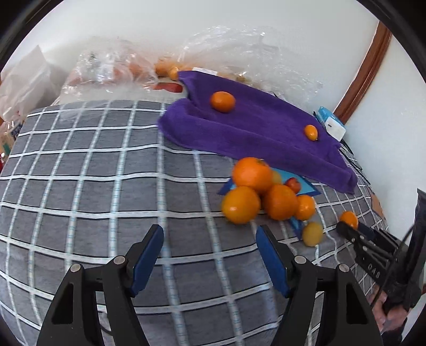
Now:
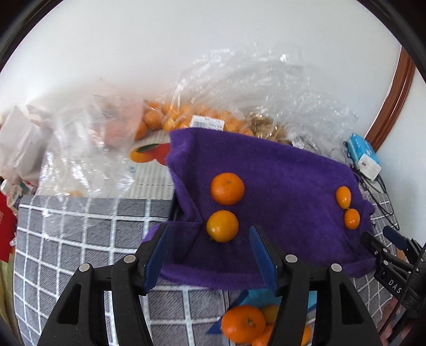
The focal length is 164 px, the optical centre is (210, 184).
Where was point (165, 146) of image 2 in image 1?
[170, 84]
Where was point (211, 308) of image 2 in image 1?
[221, 170]
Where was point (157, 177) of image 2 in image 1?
[166, 97]
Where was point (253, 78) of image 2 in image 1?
[239, 49]
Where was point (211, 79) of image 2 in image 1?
[209, 45]
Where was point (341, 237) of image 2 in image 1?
[315, 156]
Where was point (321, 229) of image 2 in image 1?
[297, 145]
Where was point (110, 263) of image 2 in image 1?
[126, 136]
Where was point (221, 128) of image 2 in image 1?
[215, 74]
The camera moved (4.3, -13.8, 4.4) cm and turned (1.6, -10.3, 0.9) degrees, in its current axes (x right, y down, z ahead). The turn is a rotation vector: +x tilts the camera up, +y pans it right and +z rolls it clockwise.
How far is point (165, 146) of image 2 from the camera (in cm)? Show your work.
In image 1: (170, 84)
Lens distortion: too large to triangulate
Estimated depth ≈ 26.3 cm
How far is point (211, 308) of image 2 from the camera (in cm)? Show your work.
In image 1: (221, 170)
Lens distortion: too large to triangulate
Estimated depth ≈ 13.3 cm
